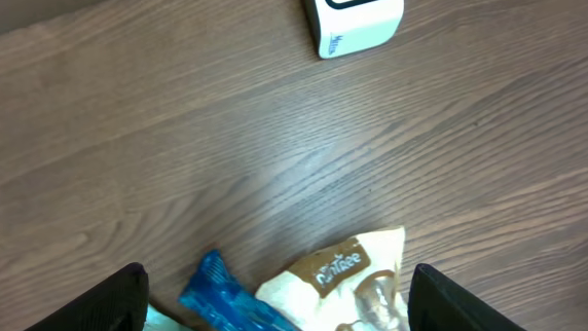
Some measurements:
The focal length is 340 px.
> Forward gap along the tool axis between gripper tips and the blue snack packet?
around 149 mm
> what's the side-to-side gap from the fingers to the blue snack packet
left 30 mm
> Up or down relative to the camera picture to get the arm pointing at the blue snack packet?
down
